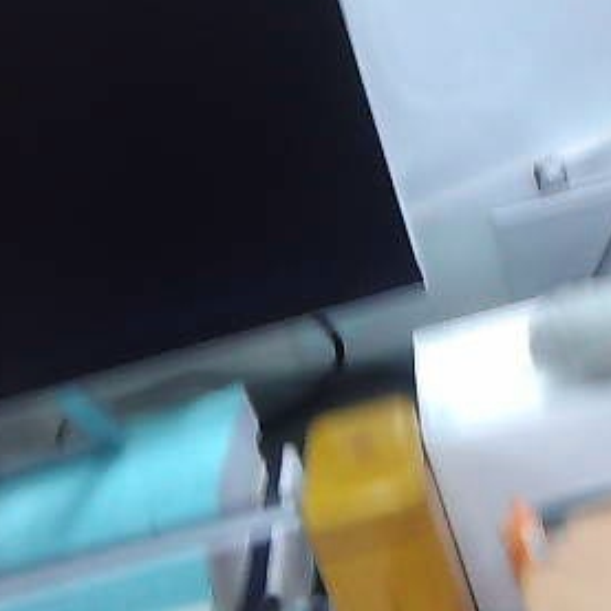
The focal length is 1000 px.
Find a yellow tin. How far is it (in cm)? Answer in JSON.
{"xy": [384, 590], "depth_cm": 46.8}
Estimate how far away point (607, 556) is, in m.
0.46
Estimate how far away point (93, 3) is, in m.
0.49
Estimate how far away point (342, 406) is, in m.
0.69
